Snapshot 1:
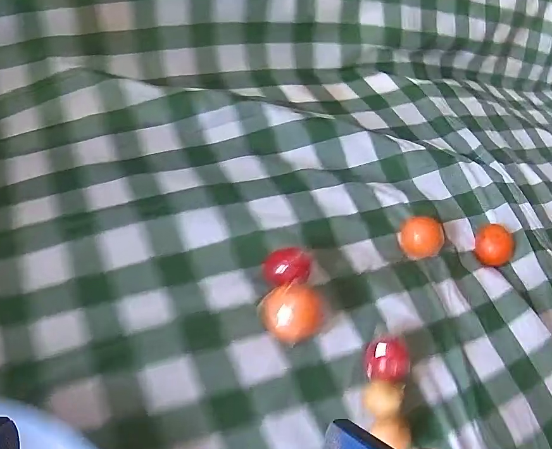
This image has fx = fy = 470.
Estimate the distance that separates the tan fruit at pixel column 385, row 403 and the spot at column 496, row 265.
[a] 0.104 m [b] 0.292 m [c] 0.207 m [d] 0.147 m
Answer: c
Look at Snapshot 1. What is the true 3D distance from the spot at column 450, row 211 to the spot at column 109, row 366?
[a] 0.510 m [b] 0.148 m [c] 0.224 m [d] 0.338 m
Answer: d
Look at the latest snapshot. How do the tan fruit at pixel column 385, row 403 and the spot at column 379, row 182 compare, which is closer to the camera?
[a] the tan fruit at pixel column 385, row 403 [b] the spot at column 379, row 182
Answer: a
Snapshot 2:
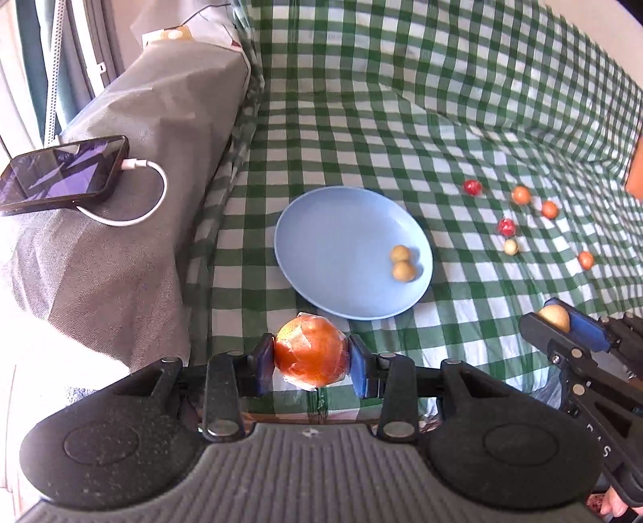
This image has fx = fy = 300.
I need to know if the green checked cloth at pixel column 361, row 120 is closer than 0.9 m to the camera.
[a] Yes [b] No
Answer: a
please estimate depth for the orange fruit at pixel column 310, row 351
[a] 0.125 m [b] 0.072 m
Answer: a
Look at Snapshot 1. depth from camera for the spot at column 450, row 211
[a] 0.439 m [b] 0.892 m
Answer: a
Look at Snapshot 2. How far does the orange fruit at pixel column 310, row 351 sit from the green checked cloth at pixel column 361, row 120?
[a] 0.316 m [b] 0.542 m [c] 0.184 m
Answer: b
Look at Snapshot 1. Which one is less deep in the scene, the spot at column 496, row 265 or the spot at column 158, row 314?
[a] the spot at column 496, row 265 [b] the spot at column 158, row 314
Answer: b
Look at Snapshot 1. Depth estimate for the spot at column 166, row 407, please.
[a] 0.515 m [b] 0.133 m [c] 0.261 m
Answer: c
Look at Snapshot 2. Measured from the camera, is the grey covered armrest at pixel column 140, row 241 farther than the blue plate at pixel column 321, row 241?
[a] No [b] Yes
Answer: a
